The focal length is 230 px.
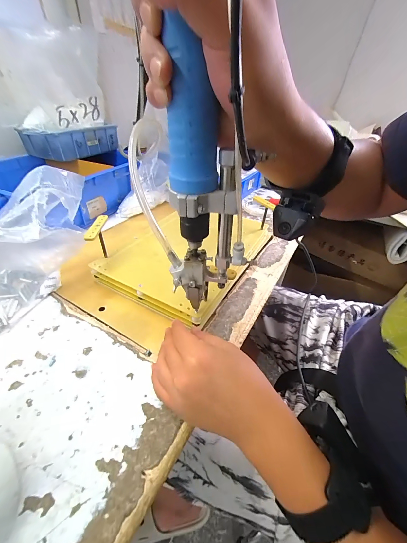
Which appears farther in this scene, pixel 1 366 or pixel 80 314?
pixel 80 314

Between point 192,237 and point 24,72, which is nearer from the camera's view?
point 192,237

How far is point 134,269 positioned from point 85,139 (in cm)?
40.4

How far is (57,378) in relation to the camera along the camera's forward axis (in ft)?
0.805

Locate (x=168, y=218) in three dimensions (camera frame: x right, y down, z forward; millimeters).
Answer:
(-71, -109, 478)

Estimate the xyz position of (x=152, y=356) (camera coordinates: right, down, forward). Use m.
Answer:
(-0.061, 0.102, 0.275)

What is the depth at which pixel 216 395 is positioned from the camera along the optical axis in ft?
0.622

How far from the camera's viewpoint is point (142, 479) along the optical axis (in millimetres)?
185

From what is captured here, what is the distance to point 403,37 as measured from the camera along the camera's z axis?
106.2cm

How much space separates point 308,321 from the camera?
47.0 cm

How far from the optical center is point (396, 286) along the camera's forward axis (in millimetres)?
881

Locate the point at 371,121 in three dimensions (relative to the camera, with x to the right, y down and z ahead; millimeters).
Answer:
(804, -716, 1134)

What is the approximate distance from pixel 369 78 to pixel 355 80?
0.064 m

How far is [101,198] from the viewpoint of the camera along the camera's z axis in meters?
0.512

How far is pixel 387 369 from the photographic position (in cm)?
25.5

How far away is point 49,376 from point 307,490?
262 millimetres

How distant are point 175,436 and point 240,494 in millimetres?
167

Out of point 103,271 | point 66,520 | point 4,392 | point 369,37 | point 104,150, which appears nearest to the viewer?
point 66,520

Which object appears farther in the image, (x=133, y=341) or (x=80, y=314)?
(x=80, y=314)

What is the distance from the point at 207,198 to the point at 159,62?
0.083 meters

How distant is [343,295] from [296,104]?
1051 mm

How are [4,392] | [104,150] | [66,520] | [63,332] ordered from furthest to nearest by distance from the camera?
[104,150] → [63,332] → [4,392] → [66,520]

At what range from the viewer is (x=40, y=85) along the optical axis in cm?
51.5
